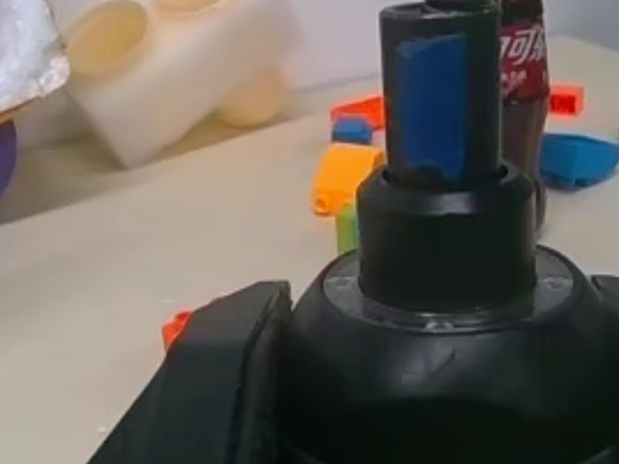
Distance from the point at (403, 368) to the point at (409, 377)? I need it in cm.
0.1cm
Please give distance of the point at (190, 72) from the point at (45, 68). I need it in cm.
10.7cm
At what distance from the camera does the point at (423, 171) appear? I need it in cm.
8.1cm
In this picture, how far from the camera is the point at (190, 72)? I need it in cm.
55.8cm
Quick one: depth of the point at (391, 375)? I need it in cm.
7.9cm
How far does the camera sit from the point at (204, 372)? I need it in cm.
7.6cm
